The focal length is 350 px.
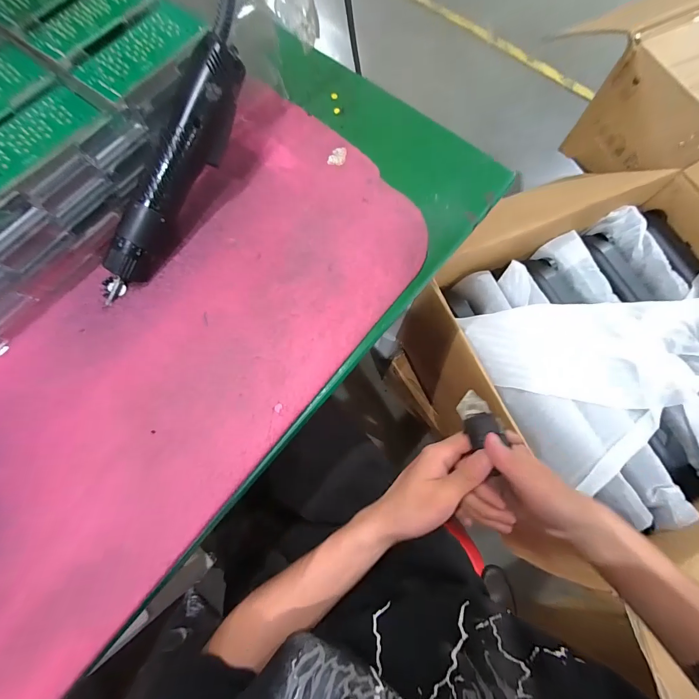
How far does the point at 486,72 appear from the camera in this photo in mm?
1504

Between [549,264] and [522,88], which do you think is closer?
[549,264]

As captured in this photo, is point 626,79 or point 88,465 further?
point 626,79

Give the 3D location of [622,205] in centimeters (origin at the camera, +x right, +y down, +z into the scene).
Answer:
(54.1, -28.5, 68.5)

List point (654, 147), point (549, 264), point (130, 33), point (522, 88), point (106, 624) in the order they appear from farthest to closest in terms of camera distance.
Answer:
point (522, 88), point (654, 147), point (549, 264), point (130, 33), point (106, 624)

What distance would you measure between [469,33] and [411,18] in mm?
273

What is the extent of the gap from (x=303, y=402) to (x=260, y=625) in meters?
0.215

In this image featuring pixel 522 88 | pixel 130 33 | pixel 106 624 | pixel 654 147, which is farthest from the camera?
pixel 522 88

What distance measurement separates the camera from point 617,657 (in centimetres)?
74.6

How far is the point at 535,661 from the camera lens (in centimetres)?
24.3

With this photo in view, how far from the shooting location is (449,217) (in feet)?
1.094

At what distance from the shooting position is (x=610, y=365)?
2.029 feet

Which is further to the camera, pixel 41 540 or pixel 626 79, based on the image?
pixel 626 79

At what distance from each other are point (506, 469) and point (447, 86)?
6.331ft

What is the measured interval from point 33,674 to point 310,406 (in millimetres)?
249

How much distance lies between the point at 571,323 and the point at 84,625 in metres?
0.761

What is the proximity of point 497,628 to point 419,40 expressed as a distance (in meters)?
2.097

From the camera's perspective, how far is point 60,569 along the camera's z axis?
0.250m

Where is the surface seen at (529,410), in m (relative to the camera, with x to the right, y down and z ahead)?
(0.294, 0.099, 0.562)

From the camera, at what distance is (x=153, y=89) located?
0.898ft

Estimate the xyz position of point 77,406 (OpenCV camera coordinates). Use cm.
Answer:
(-21.4, 4.4, 27.2)

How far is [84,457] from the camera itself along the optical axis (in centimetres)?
27.2

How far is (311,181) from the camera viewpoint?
33.2cm
